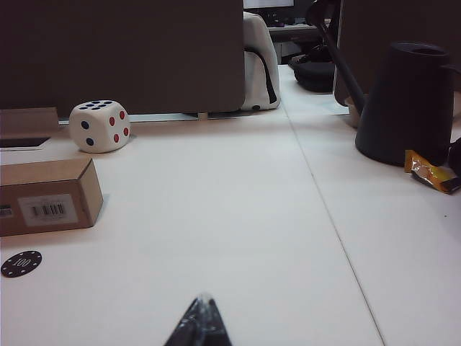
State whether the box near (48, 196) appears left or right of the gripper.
Should be left.
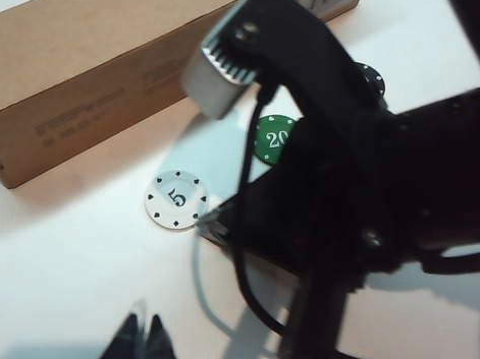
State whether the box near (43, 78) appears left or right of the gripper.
Should be left.
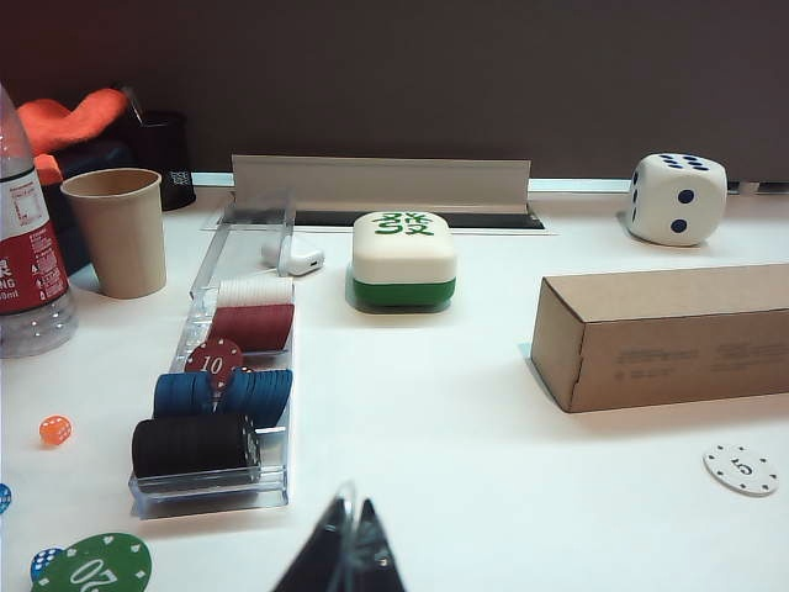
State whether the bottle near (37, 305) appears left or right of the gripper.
Should be left.
